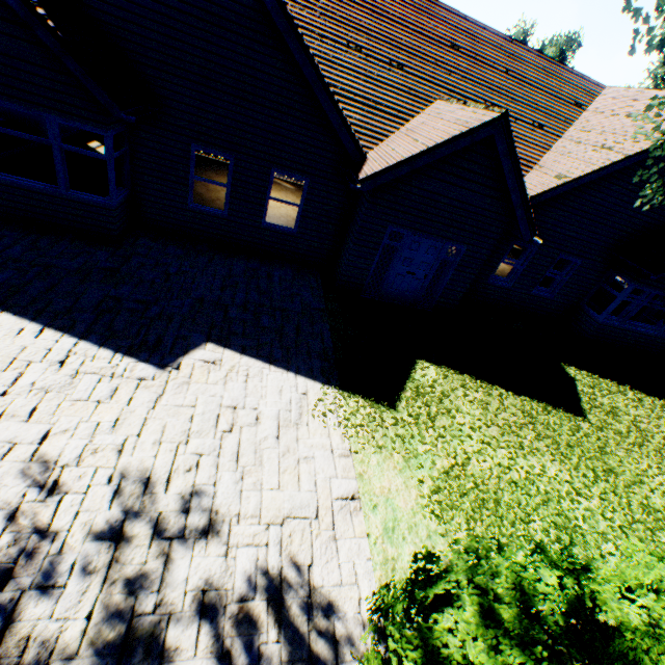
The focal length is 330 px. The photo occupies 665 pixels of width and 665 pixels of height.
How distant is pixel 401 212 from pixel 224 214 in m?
4.90

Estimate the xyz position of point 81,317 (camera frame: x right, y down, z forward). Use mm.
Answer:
(-4684, -281, 6207)

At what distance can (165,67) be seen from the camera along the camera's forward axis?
7.33 meters

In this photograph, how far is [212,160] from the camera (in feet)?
55.3

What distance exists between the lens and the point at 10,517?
12.0ft

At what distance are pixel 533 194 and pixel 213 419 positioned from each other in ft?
34.0

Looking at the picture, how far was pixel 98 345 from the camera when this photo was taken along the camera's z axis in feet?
19.1

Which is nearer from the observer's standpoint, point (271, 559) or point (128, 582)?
point (128, 582)

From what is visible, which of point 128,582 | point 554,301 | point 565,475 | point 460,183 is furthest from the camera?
point 554,301

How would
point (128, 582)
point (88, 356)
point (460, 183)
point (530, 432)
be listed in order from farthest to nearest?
1. point (460, 183)
2. point (530, 432)
3. point (88, 356)
4. point (128, 582)

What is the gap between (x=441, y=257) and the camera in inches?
385

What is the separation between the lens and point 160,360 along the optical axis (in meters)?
5.98

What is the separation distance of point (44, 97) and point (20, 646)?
8734 mm

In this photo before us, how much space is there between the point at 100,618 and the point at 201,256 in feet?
25.8

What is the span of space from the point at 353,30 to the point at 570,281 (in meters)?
11.0

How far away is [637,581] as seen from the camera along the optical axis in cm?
341

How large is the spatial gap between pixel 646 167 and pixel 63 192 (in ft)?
52.2

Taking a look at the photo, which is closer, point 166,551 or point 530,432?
point 166,551

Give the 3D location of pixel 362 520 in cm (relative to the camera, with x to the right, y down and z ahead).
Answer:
(43, 272, 482)

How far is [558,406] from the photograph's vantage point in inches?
344

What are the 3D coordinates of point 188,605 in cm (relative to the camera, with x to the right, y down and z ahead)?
(-153, 291, 354)

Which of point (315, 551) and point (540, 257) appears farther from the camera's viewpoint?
point (540, 257)

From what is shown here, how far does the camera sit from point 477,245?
9695mm
